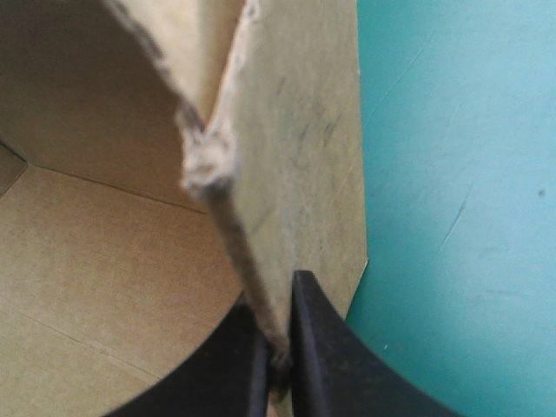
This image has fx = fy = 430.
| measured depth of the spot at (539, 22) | 251 millimeters |
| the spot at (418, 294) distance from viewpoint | 223 millimeters |
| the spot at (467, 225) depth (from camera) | 225 millimeters |
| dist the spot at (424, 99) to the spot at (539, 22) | 77 millimeters |
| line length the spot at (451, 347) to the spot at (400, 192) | 84 millimeters |
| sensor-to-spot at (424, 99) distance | 262 millimeters |
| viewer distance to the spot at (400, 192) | 246 millimeters |
